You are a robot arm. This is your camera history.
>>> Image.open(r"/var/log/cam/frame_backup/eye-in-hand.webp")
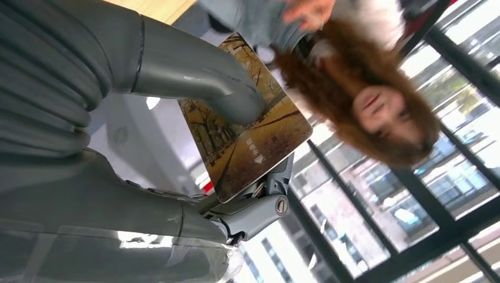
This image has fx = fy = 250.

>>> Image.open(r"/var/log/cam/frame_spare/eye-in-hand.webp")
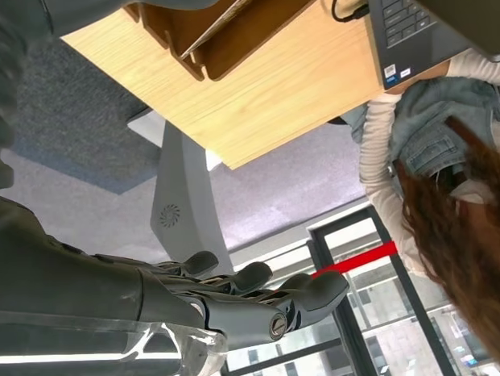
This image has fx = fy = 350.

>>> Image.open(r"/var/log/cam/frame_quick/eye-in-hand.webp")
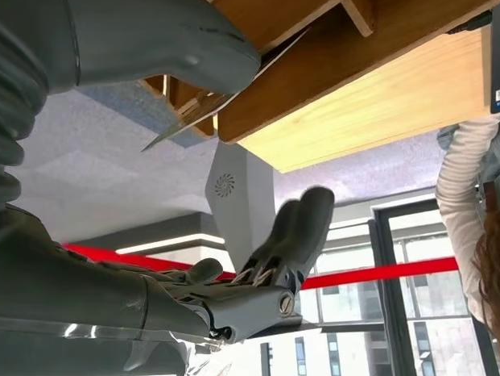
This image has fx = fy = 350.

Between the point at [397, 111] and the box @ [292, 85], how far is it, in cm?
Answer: roughly 32.1 centimetres
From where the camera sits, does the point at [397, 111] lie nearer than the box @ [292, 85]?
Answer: No.
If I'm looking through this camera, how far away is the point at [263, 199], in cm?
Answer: I'd say 131.8 centimetres.
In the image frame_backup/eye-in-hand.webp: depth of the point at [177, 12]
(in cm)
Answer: 58.5 centimetres.
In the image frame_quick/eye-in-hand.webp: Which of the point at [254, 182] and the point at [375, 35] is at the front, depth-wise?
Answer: Should be the point at [375, 35].
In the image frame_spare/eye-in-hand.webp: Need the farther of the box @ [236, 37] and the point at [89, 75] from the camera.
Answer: The point at [89, 75] is deeper.
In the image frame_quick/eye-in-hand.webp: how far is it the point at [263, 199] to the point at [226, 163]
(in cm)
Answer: 20.0 centimetres
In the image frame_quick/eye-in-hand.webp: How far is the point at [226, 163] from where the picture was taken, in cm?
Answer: I'd say 134.2 centimetres.
